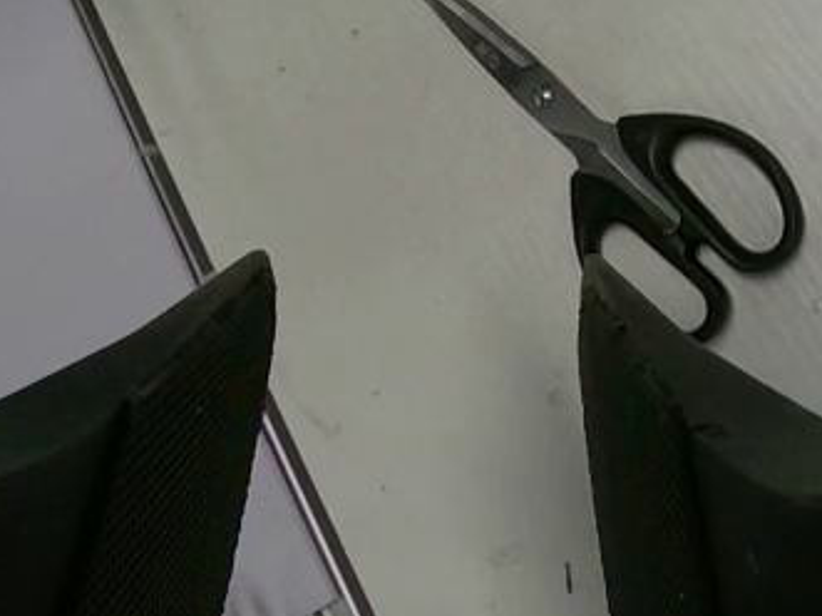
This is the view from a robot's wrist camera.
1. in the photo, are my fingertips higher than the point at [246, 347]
yes
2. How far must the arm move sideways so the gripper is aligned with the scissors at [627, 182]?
0.053 m to the right
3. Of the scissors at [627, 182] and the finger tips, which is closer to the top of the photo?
the scissors at [627, 182]
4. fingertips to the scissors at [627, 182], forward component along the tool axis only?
0.095 m
